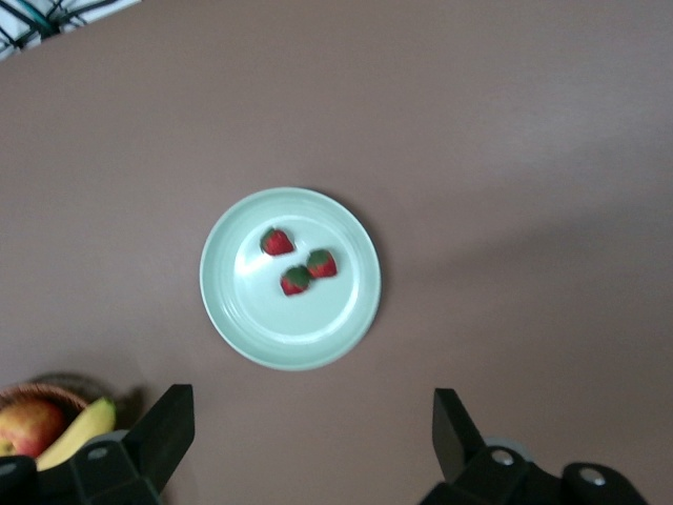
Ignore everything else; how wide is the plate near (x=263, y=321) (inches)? around 7.9 in
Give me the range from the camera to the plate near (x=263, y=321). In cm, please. around 47.0 cm
